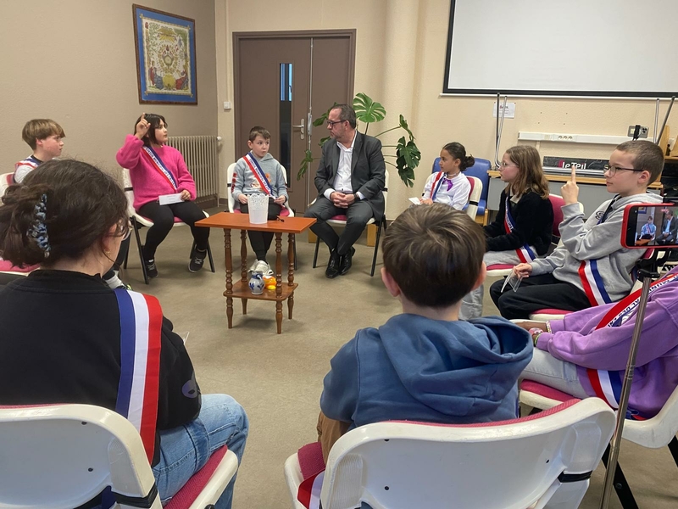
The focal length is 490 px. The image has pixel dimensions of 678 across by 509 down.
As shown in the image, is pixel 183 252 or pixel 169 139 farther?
pixel 169 139

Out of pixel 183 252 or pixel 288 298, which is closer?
pixel 288 298

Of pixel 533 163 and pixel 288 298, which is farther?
pixel 288 298

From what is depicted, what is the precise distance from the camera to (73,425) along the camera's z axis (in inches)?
26.0

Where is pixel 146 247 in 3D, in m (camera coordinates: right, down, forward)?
(-1.40, -0.05, 3.57)

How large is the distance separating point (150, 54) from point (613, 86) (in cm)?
451

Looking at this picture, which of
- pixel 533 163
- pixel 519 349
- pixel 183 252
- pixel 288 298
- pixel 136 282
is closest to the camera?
pixel 519 349

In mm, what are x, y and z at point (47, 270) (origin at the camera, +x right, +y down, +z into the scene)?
(-529, 28, 891)

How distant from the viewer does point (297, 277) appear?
12.2ft

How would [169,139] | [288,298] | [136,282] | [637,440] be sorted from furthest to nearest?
[169,139]
[136,282]
[288,298]
[637,440]

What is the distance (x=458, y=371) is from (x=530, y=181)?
1932 millimetres

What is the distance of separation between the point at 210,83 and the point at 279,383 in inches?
184

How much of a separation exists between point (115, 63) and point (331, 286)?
303 cm

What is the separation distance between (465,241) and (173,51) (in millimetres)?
5222

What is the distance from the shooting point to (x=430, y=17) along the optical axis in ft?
16.3

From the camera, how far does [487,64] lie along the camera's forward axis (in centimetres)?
488

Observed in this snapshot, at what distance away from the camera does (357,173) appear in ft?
13.1

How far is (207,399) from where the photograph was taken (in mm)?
1173

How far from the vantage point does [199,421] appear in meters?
1.07

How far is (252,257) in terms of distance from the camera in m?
4.18

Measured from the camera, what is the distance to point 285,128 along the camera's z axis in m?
5.80

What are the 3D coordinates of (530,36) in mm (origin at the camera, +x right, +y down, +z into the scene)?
(1840, -2091, 4707)

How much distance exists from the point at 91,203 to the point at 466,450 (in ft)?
2.55
